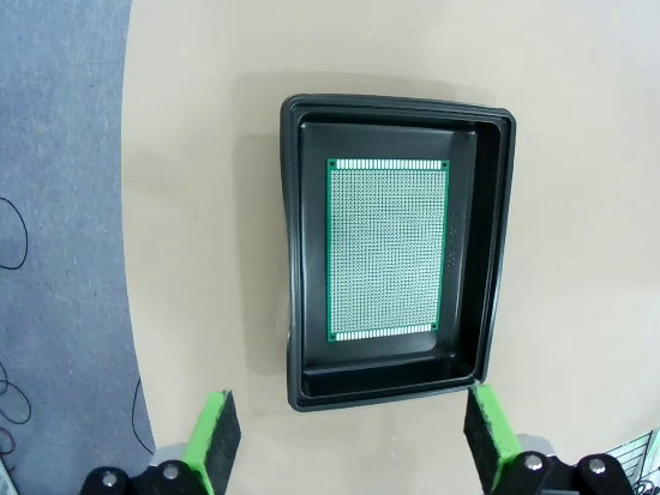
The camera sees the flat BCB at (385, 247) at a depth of 27.2 cm.
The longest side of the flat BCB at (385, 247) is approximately 11.7 cm.
